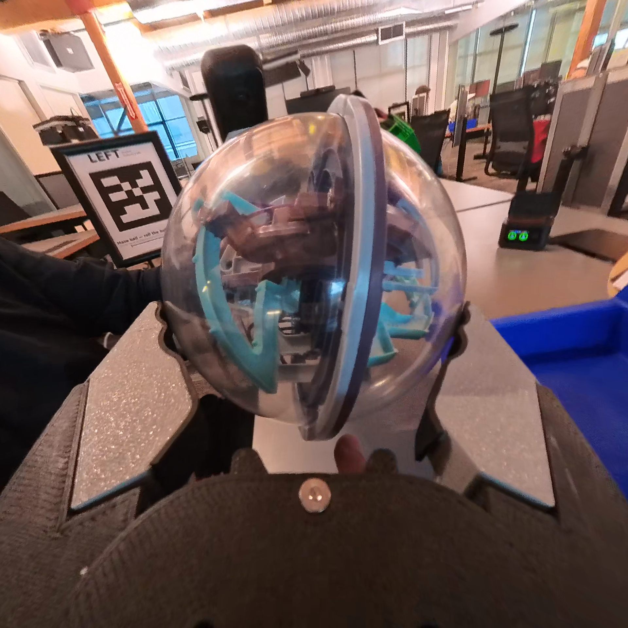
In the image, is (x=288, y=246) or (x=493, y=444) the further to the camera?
(x=288, y=246)

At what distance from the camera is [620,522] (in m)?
0.050

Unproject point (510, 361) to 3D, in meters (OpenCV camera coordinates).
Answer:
(0.064, 0.016, 0.087)

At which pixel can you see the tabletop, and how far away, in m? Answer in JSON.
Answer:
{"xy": [509, 272], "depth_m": 0.463}

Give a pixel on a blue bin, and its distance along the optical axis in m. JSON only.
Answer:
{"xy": [577, 357], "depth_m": 0.296}

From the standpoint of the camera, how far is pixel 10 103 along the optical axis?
366.2 cm

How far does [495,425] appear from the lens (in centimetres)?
6.7

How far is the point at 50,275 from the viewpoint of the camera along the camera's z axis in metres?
0.346

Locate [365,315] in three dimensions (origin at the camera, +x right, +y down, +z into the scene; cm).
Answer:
(1.5, 0.0, 7.8)

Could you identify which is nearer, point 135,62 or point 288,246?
point 288,246

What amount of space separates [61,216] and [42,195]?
3225 mm

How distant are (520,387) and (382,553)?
6.3cm

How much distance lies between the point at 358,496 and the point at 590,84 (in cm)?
106.2

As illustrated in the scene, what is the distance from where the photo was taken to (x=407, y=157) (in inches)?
4.28

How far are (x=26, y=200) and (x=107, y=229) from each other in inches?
181.75

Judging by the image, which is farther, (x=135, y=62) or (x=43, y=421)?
(x=135, y=62)

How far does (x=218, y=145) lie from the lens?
13.869 ft

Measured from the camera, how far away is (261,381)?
0.323ft

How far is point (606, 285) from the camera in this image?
1.276 feet
